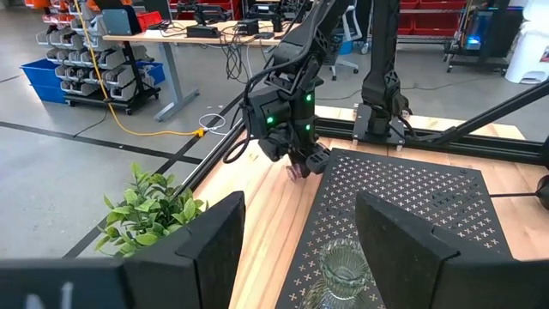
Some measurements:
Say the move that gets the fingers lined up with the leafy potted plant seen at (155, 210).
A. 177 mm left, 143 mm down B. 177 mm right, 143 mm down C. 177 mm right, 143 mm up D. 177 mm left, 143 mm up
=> A
